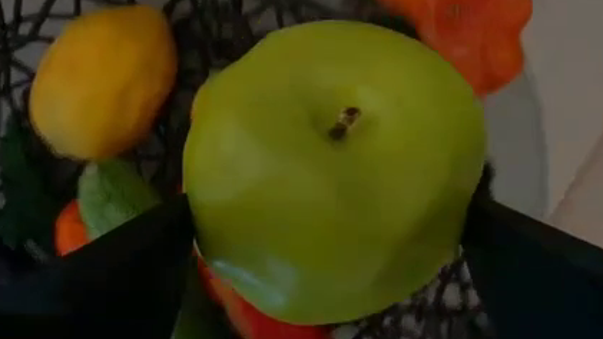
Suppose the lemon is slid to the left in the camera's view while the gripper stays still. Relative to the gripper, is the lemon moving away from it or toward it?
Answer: away from it
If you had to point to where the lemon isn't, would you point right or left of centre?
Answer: right
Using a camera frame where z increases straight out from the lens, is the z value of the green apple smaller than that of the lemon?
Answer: yes
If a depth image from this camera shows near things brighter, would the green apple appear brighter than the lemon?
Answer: yes
